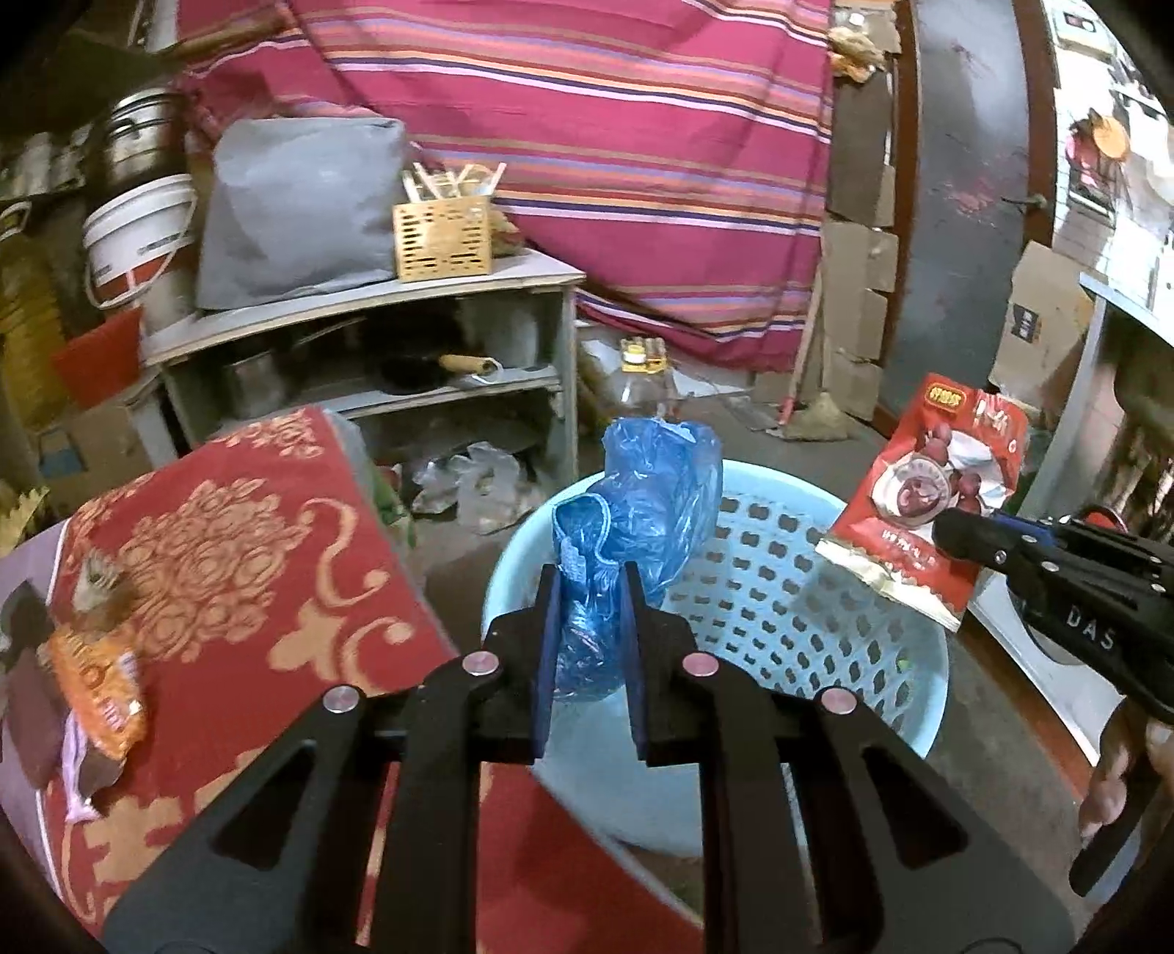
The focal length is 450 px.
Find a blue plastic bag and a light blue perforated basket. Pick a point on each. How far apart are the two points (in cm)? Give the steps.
Blue plastic bag: pixel (650, 511), depth ~ 13.9 cm
Light blue perforated basket: pixel (764, 604), depth ~ 33.3 cm
Gap in the image plane ~ 15.6 cm
Depth gap = 33.3 - 13.9 = 19.4 cm
Straight-line distance = sqrt(gap in the image plane**2 + depth gap**2) = sqrt(15.6**2 + 19.4**2) = 24.9 cm
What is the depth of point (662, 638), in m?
0.086
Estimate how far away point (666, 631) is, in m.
0.088
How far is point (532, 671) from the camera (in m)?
0.076
